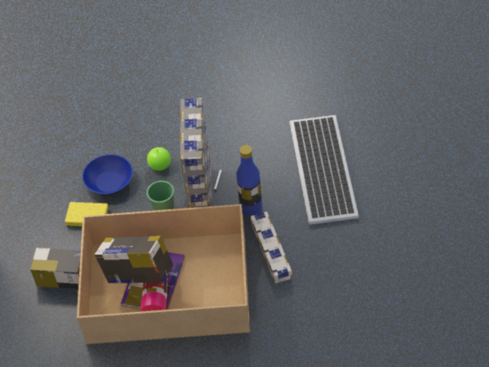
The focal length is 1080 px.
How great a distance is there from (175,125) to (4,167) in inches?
19.29

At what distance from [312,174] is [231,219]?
28.2 centimetres

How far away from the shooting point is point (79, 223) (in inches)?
111.38

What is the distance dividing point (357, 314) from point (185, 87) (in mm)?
909

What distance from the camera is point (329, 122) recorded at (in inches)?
118.11

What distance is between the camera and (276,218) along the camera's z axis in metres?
2.825

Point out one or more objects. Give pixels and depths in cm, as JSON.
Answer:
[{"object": "box", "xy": [134, 259], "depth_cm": 257.6}, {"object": "bottle", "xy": [248, 183], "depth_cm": 273.0}]

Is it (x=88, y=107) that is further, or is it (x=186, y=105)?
(x=88, y=107)

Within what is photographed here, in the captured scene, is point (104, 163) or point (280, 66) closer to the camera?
point (104, 163)

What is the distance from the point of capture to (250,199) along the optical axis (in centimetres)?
278.4

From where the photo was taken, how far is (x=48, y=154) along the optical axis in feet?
9.882

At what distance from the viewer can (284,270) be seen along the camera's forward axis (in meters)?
2.678

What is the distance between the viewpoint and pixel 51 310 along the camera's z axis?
8.816 ft

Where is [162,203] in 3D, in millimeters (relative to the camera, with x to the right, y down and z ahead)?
(-211, 52, 2777)

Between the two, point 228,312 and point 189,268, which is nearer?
point 228,312

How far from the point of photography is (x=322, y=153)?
115.43 inches

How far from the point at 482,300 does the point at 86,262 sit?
3.216ft

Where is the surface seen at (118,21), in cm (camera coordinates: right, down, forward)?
(-39.1, -50.3, 334.0)
